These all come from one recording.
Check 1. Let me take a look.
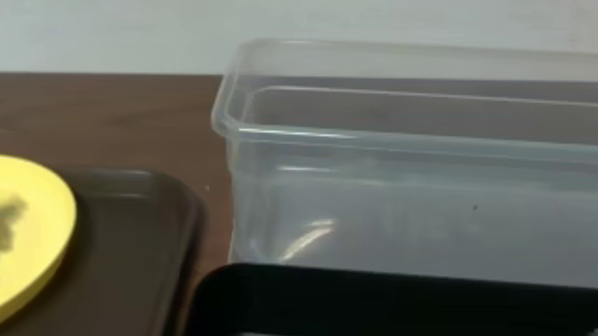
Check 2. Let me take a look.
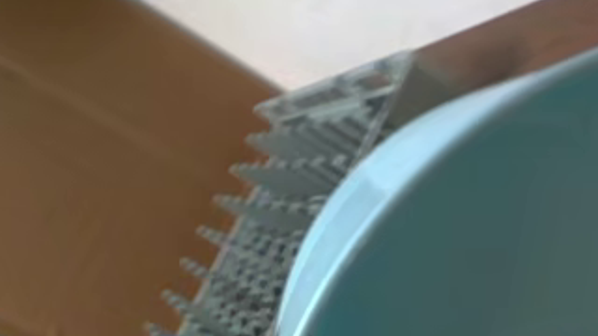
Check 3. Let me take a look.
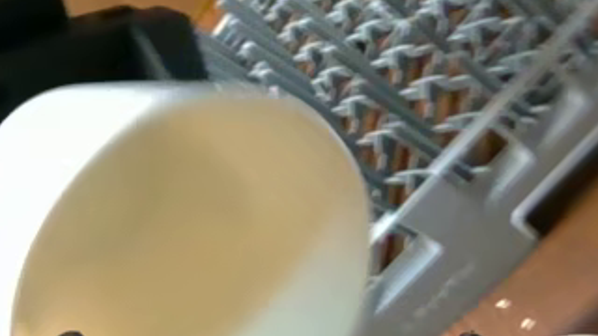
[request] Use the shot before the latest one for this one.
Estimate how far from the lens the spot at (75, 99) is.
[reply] About 104.5 centimeters.
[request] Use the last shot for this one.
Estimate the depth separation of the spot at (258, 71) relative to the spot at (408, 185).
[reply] About 17.7 centimeters.
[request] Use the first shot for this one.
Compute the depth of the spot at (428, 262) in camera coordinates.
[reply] About 34.9 centimeters.
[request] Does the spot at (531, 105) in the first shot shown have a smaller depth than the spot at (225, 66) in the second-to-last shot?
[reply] Yes.
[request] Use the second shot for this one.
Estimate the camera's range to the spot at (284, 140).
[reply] About 76.8 centimeters.
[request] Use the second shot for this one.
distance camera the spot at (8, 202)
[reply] About 99.5 centimeters.
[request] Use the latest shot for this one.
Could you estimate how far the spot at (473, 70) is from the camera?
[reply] About 42.9 centimeters.
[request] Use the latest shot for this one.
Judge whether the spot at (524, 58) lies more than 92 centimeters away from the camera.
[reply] No.
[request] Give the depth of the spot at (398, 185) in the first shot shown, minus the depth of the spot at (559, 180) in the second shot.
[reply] 20.2 centimeters.
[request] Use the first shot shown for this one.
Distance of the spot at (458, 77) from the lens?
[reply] About 40.2 centimeters.
